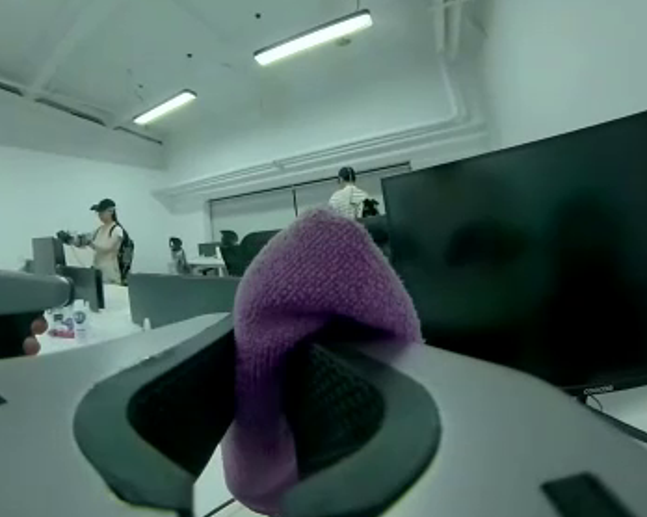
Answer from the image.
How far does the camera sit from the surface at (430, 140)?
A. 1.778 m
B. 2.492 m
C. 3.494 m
C. 3.494 m
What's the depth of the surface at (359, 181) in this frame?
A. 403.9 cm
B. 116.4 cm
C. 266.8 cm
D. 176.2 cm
A. 403.9 cm
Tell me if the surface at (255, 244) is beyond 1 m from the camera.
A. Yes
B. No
A. Yes
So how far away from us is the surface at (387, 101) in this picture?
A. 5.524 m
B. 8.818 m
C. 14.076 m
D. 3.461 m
D. 3.461 m
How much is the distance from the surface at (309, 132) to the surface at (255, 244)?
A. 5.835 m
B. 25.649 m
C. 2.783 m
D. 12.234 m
C. 2.783 m
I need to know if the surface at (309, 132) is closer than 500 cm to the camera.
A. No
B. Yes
B. Yes
